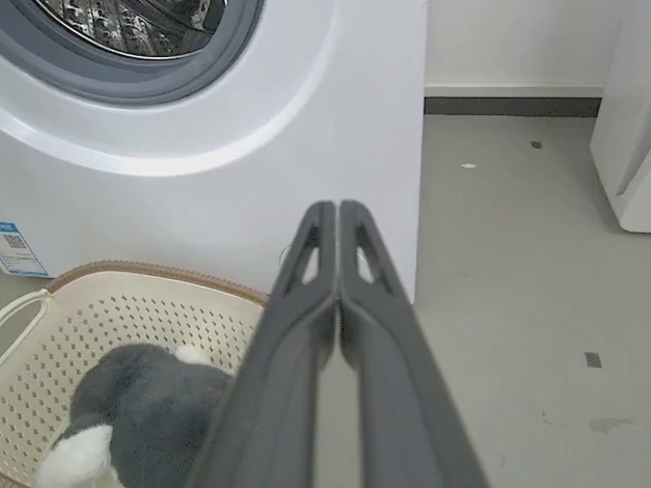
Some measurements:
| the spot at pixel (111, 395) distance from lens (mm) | 522 |
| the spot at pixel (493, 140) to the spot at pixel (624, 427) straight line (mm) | 553 |
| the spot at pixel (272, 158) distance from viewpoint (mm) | 524 |
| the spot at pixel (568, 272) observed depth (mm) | 719 |
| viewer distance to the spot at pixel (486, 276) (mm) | 729 |
